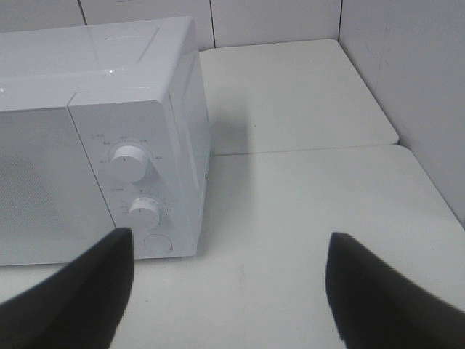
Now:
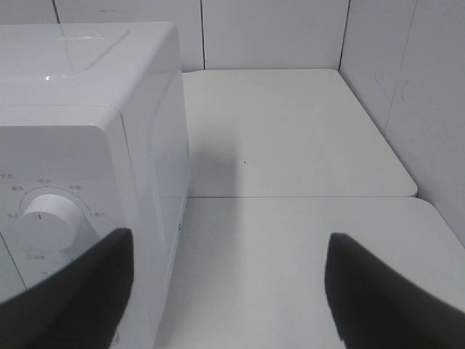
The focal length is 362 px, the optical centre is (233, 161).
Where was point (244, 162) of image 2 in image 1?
[254, 126]
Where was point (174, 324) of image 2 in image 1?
[208, 242]
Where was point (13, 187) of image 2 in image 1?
[104, 143]
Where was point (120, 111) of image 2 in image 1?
[167, 90]
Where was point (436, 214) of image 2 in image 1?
[411, 156]
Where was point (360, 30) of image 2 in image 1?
[352, 2]
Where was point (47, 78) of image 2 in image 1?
[110, 71]
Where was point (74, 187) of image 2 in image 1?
[142, 140]
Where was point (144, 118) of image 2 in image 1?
[179, 93]
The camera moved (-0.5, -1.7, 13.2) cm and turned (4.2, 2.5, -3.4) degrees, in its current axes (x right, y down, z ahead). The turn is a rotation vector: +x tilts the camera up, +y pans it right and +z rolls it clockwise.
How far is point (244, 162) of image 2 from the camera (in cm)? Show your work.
In image 1: (254, 126)
Lens distortion: small
Without the rotation = (254, 126) rotated by (-4.2, -2.5, 3.4) degrees = (239, 153)
Shift in y = 153 - 162 = -9 px, too small to triangulate
Depth: about 62.3 cm
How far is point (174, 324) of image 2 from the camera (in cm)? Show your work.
In image 1: (208, 242)
Lens distortion: small
Without the rotation = (208, 242) rotated by (-4.2, -2.5, 3.4) degrees = (186, 269)
Shift in y = 269 - 324 = -55 px
Pixels from centre = 269 - 161 = 108 px
Depth = (focal length * move down - pixels from centre * move ahead) / shift = (362 * (-1.7) - 108 * 13.2) / (-55) = (-615.4 - 1425.6) / (-55) = -2041 / (-55) = 37.1 cm
